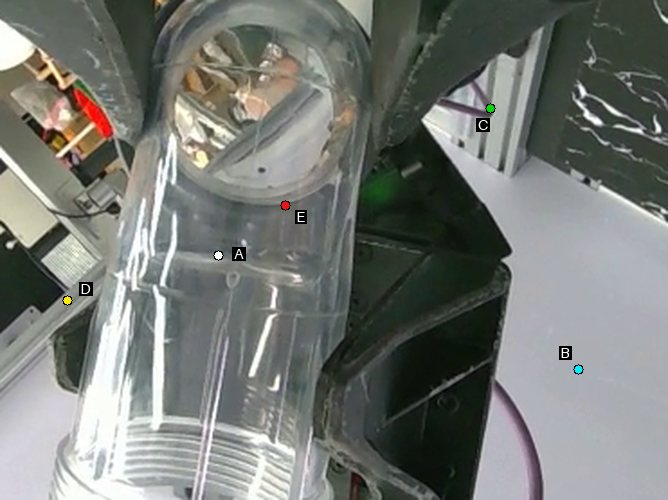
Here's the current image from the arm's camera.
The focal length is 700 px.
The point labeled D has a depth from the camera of 86.8 centimeters.
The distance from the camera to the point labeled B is 76.7 centimeters.
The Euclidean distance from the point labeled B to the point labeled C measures 29.8 centimeters.
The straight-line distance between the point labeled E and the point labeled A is 1.5 centimeters.
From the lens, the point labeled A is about 12.7 centimeters away.
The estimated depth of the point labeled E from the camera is 13.0 centimeters.
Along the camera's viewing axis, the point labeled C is 81.3 centimeters out.
